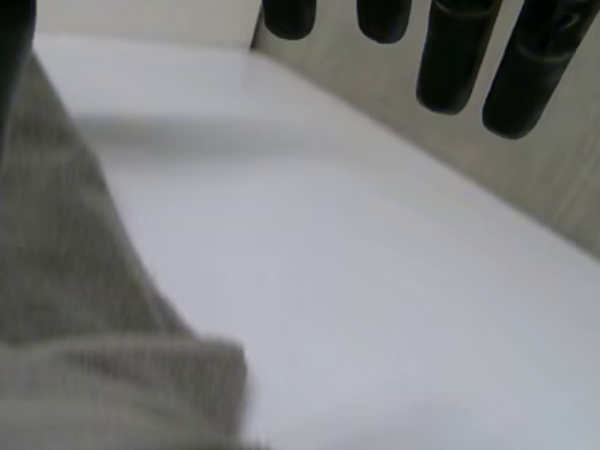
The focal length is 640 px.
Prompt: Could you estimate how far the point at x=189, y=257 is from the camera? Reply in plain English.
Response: 47.9cm from the camera.

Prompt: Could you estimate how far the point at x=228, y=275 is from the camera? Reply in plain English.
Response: 47.0cm from the camera.

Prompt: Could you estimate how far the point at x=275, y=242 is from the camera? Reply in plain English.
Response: 52.8cm from the camera.

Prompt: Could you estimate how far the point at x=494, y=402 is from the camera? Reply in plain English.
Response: 42.1cm from the camera.

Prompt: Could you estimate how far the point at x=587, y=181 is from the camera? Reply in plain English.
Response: 68.9cm from the camera.

